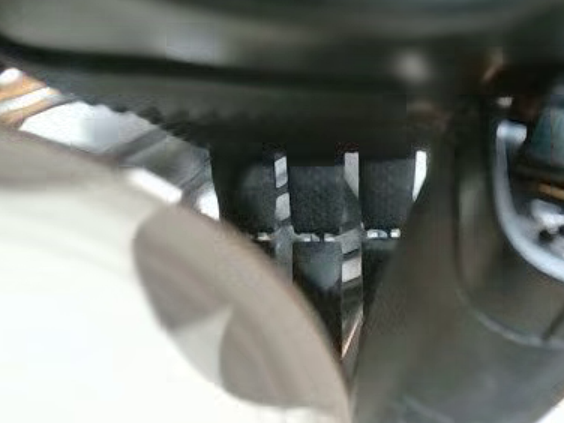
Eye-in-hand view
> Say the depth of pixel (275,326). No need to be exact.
It's 5 inches away.
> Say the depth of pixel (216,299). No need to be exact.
It's 5 inches away.
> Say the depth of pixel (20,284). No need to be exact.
It's 5 inches away.
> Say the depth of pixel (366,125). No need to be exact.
It's 3 inches away.
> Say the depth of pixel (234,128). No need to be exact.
It's 3 inches away.
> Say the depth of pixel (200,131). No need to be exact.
It's 3 inches away.
